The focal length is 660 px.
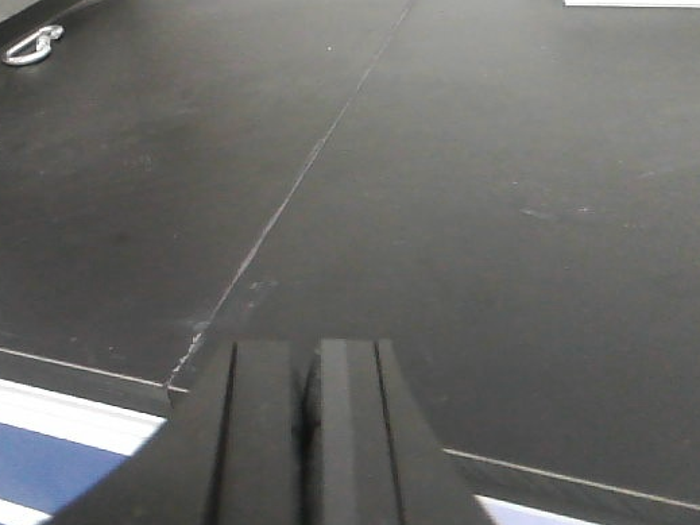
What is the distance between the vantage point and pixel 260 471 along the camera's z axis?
0.082 metres

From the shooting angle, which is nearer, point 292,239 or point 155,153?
point 292,239

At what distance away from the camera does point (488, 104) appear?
0.493 m

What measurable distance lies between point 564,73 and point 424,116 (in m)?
0.127

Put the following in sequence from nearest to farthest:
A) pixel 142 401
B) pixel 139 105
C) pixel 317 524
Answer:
pixel 317 524, pixel 142 401, pixel 139 105

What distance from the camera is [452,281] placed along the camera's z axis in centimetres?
34.2

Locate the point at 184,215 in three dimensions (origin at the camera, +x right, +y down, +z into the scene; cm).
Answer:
(-10.3, -2.9, 40.9)

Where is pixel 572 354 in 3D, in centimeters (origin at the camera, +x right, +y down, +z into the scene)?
(9.6, 3.9, 29.9)

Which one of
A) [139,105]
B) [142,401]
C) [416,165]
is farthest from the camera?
[139,105]

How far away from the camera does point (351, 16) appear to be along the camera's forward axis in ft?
2.225

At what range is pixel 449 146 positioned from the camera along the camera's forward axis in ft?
1.472

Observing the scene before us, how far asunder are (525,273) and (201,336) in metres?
0.164

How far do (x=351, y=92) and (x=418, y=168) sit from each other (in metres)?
0.132

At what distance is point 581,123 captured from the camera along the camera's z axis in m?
0.460

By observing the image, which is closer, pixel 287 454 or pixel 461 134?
pixel 287 454

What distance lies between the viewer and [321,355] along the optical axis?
105 millimetres

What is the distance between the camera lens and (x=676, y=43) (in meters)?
0.554

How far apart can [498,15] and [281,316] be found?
44.5cm

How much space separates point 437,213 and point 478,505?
32.0 cm

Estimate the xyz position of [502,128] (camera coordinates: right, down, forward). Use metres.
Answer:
(0.105, -0.092, 0.462)

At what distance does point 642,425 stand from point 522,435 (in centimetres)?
4.6

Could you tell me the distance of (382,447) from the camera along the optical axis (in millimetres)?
86

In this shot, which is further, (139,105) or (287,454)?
(139,105)
